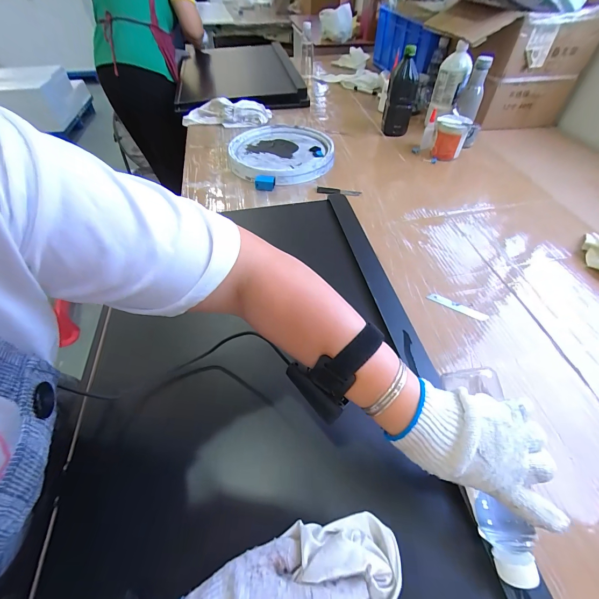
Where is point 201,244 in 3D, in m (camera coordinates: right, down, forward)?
(-0.072, -0.041, 0.220)

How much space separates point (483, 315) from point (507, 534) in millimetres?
320

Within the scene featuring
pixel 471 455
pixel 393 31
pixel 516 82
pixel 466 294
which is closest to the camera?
pixel 471 455

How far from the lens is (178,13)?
4.167 feet

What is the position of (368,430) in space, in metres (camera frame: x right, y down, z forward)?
(0.089, 0.171, 0.389)

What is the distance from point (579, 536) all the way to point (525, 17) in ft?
3.65

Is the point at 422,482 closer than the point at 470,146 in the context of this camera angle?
Yes

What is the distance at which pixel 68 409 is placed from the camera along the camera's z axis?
0.37 metres

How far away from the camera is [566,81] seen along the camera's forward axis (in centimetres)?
89.9

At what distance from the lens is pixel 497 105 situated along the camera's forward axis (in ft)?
3.08

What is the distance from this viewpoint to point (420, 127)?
43.31 inches

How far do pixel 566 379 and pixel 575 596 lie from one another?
254 millimetres

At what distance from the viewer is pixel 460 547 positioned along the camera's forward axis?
31.6cm

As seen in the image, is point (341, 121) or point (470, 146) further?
point (341, 121)

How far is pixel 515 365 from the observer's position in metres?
0.45

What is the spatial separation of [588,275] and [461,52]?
27.70 inches

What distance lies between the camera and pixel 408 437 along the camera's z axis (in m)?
0.25

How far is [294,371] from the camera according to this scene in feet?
1.02

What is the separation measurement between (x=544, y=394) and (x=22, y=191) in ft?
1.94

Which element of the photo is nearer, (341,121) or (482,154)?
(482,154)

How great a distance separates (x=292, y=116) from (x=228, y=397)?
1041 mm

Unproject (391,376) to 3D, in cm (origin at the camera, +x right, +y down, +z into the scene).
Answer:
(7.8, 6.6, 25.5)

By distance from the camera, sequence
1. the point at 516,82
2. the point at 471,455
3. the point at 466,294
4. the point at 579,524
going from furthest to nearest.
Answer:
the point at 516,82
the point at 466,294
the point at 579,524
the point at 471,455
